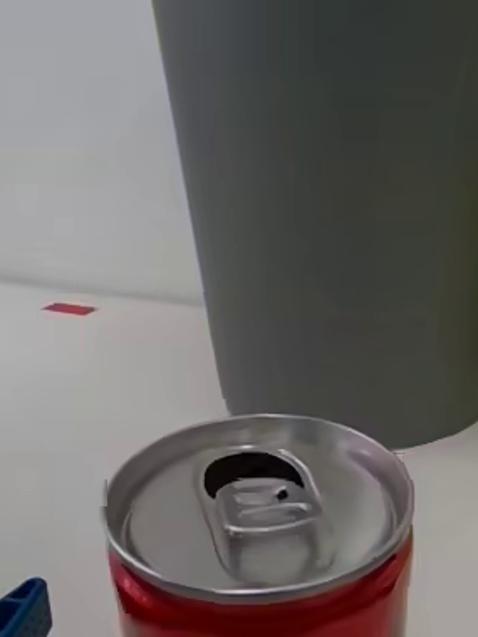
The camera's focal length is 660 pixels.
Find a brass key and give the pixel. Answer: No brass key in view, so I can't say.
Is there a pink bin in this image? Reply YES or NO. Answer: NO.
Estimate the camera's range to the surface at (103,155). Answer: About 542 mm.
Let me know the depth of the gray bin at (364,146). Answer: 259 mm, roughly.
